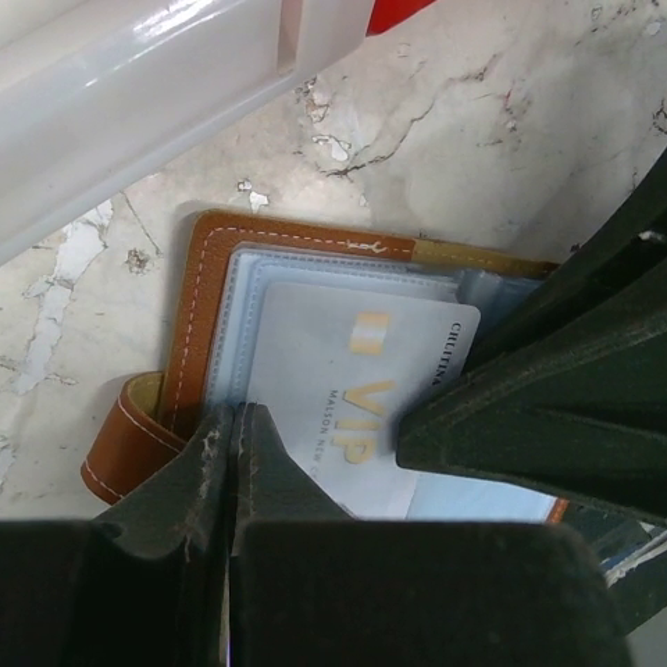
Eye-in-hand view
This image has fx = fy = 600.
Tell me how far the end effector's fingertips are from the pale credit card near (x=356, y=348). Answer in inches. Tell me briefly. The pale credit card near (x=356, y=348) lies roughly 1.3 inches from the fingertips.
